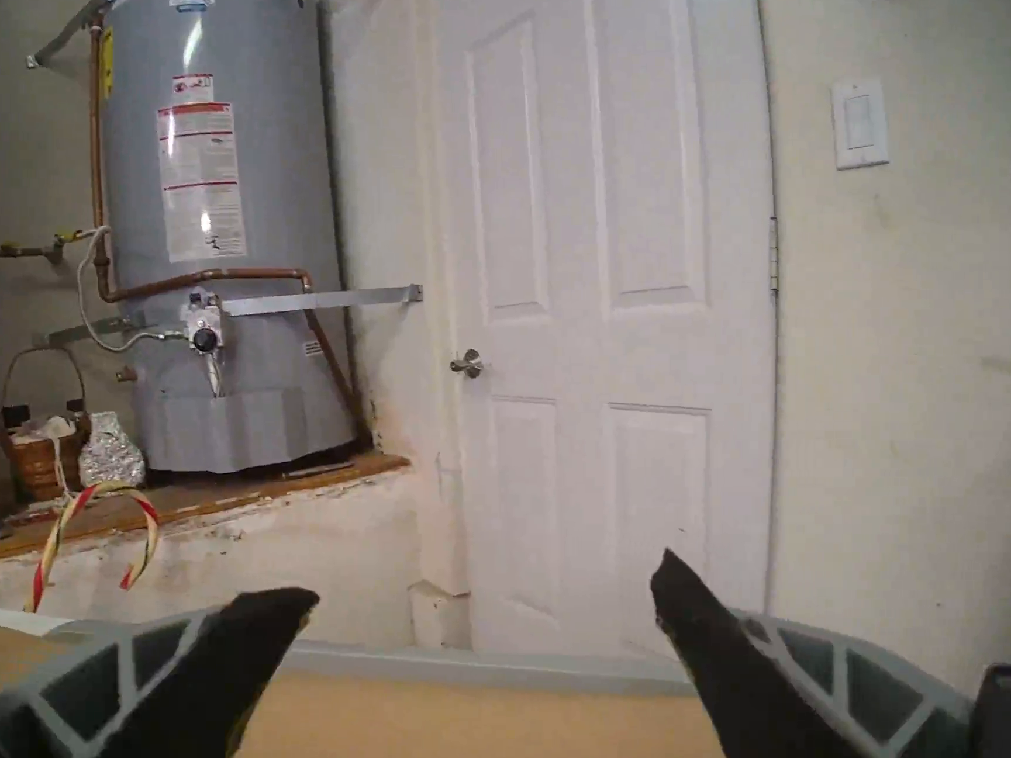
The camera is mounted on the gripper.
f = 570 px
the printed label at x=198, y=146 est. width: 0.2m
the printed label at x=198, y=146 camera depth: 1.3m
